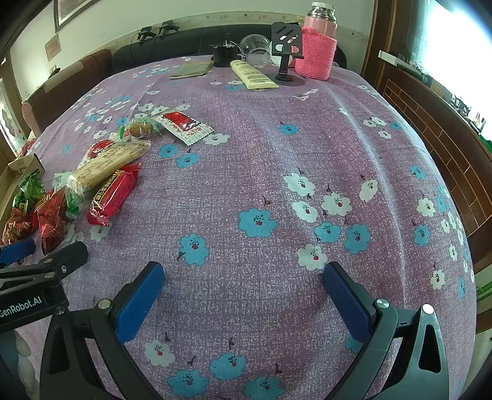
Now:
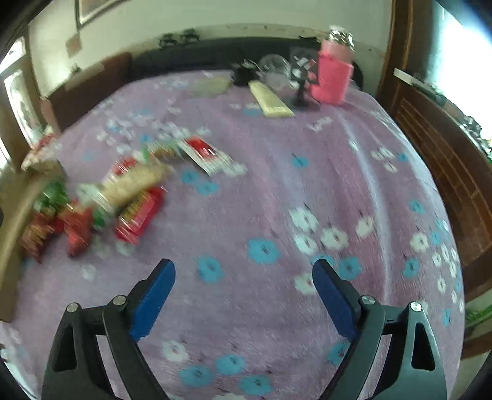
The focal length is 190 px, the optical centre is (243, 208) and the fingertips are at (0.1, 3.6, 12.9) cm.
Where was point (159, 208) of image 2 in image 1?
[135, 186]
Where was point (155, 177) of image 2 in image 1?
[130, 154]
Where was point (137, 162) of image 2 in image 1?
[112, 142]
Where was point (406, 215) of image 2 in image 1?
[408, 181]
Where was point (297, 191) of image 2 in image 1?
[289, 157]
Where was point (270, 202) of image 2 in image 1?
[260, 169]
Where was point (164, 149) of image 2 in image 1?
[140, 125]
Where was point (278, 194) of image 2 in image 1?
[268, 160]
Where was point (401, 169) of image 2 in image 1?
[396, 136]
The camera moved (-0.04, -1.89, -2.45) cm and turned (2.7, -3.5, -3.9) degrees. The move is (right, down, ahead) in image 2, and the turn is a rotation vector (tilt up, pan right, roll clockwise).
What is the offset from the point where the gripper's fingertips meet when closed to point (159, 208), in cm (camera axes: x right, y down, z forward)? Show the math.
Match in image 1: (135, 186)
Lens distortion: too large to triangulate
Estimated depth ≈ 18.1 cm
Right of the camera ≈ -8.6 cm
Down from the camera ≈ 0.1 cm
From the fingertips = (right, down, depth) - fingertips = (-8.6, 0.1, 18.1) - (0.1, 3.6, 12.9) = (-8.7, -3.5, 5.2) cm
Between the fingers? no
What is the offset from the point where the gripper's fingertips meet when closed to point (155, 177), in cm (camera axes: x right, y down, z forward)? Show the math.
Match in image 1: (130, 154)
Lens distortion: too large to triangulate
Estimated depth ≈ 19.2 cm
Right of the camera ≈ -9.8 cm
Down from the camera ≈ -3.4 cm
From the fingertips = (right, down, depth) - fingertips = (-9.8, -3.4, 19.2) - (0.1, 3.6, 12.9) = (-9.9, -7.0, 6.3) cm
Between the fingers? no
